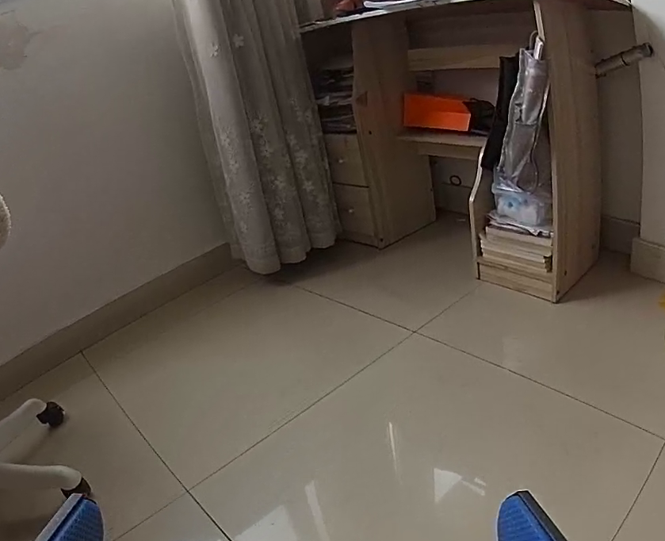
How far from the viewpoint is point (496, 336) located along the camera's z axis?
3.329 ft

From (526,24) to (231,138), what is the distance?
84.9 cm

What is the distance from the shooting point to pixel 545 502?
617 mm

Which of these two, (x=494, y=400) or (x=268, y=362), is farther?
(x=268, y=362)

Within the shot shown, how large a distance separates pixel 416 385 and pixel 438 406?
0.247ft

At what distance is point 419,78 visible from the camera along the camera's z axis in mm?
1494

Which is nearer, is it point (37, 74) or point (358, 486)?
point (358, 486)

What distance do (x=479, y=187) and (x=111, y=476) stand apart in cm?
105.0

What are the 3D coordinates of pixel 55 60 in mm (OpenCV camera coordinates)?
(-747, -629, 1125)

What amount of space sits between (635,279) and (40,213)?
161.2 centimetres

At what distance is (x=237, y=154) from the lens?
126.3cm

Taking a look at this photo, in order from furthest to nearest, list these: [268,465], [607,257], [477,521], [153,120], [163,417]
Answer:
[153,120] > [607,257] > [163,417] > [268,465] > [477,521]

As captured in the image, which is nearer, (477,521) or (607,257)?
(477,521)

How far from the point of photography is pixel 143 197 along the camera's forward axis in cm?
138.6

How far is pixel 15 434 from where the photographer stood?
880 millimetres

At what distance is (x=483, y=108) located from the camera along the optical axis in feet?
4.309

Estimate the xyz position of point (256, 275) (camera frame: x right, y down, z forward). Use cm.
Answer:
(-23.6, 1.4, 151.9)

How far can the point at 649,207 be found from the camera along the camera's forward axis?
1.053 m

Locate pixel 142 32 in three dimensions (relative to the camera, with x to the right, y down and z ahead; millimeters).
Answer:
(-543, -742, 1270)

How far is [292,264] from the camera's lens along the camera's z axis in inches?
60.63

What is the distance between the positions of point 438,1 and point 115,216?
104.0cm

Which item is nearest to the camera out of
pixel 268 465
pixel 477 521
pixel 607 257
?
pixel 477 521

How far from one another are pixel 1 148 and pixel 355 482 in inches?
47.66
